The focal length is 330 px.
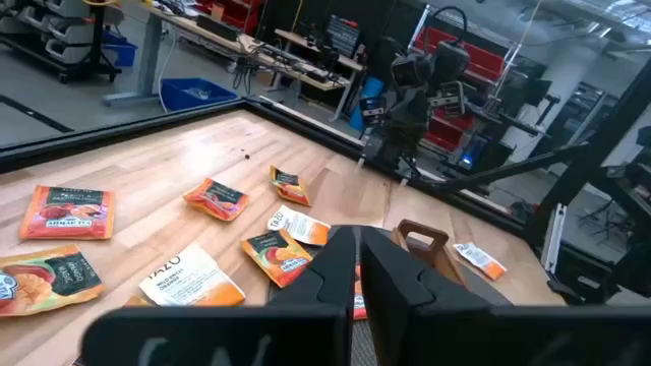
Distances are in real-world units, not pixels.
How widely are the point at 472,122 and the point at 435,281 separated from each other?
4570 millimetres

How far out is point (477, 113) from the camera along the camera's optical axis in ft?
13.01

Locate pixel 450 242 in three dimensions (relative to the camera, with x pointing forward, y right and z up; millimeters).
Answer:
(581, 216, -99)

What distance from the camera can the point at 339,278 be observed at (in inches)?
2.74

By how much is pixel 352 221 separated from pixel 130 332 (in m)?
0.48

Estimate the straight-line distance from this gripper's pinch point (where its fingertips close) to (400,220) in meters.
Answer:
0.49

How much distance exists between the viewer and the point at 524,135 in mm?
4013

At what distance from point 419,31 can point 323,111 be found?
1680 millimetres

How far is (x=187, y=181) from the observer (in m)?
0.43

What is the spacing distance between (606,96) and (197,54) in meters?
5.16

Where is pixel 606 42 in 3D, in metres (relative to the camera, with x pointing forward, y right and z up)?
(3.919, 3.349, 1.733)

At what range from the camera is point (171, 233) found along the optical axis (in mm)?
341

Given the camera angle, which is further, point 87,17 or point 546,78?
point 546,78

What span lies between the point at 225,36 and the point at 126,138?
1.87 m

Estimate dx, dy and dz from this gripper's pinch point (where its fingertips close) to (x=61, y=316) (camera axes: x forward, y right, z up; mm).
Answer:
(119, -197, -72)

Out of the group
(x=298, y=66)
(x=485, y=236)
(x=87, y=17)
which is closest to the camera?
(x=485, y=236)

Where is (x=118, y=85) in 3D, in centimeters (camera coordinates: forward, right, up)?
(280.7, -180.3, 86.4)

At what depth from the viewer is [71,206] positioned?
0.31 meters

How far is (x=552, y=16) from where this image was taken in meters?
4.08

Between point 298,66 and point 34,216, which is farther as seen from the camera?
point 298,66

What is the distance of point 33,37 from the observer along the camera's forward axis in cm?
251.7

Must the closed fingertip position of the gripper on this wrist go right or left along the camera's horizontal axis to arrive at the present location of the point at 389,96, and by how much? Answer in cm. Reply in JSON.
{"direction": "right", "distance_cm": 10.2}

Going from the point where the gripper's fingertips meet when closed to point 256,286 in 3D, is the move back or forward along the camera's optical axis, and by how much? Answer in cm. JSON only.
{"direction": "forward", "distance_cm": 21.3}

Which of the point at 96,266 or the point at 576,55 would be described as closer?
the point at 96,266

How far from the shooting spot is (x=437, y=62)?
0.59 meters

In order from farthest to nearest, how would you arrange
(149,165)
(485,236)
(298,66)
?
(298,66) > (485,236) > (149,165)

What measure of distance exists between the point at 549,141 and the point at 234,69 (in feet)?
13.54
